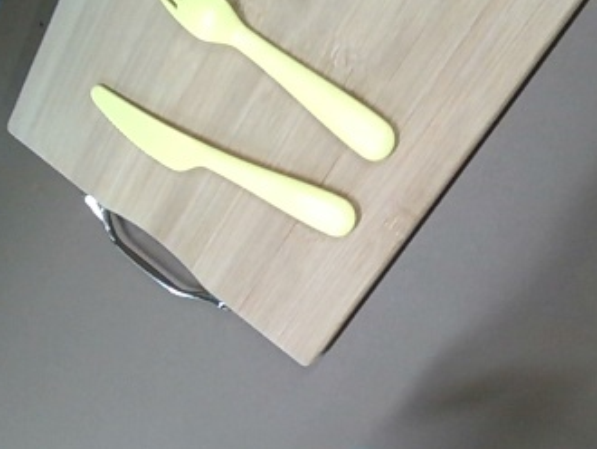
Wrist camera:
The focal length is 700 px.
Check: the surface at <554, 335> nearer than 900 mm to camera? Reply YES or NO. -> YES.
What's the distance between the surface at <554, 335> and the surface at <341, 26>, in millimeters? -> 201 mm.
Give the depth of the surface at <341, 26> relative to the camera. In millimeters, please. -> 374 mm.
Less than 300 mm between the lens and the surface at <404, 335>? Reply YES or NO. -> NO.
290 mm — is the surface at <102, 17> closer than that to the camera? Reply YES or NO. -> NO.
